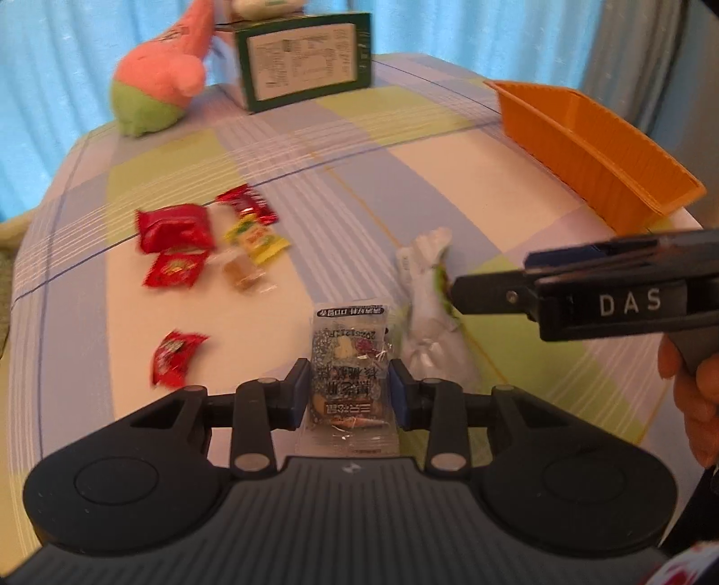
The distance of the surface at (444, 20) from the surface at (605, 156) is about 22.6 inches.
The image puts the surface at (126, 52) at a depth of 19.4 inches.
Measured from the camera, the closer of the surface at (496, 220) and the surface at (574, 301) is the surface at (574, 301).
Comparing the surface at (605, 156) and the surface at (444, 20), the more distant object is the surface at (444, 20).
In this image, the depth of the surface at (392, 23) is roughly 25.4 inches.
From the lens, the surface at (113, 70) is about 19.9 inches away.
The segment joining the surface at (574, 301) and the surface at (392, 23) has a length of 33.9 inches.
